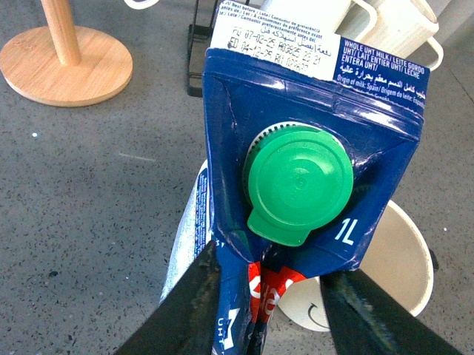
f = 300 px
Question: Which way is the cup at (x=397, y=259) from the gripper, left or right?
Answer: right

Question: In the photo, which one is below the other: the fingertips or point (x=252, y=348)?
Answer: point (x=252, y=348)

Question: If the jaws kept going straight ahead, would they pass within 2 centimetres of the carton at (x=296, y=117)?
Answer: no

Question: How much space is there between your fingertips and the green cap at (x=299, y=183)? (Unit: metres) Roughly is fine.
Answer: roughly 0.03 metres

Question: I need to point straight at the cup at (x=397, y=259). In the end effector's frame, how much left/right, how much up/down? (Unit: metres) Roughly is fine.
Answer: right by 0.11 metres, down by 0.09 metres

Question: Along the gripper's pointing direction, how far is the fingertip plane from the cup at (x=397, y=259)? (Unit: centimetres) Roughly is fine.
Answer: roughly 8 centimetres

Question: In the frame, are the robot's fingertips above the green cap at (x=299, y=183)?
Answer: no

